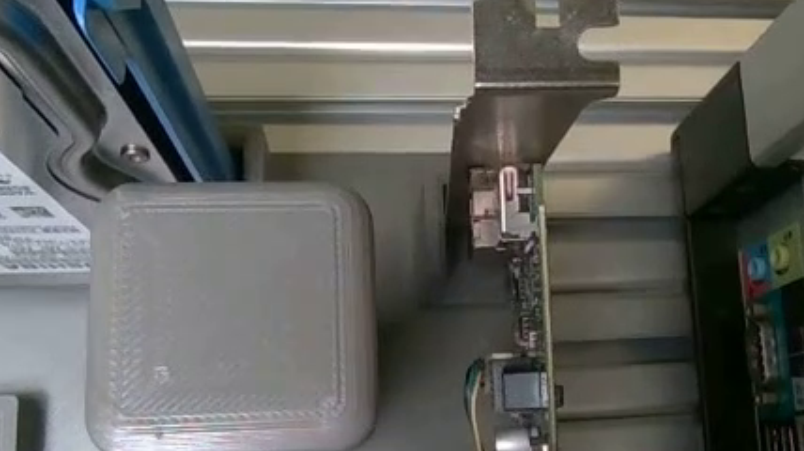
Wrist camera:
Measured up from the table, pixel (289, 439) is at 14 centimetres.
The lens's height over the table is 21 centimetres.
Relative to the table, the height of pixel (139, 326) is 14 centimetres.
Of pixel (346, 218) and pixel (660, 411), pixel (660, 411) is lower.
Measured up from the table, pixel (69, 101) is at 11 centimetres.
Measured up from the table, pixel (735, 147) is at 5 centimetres.
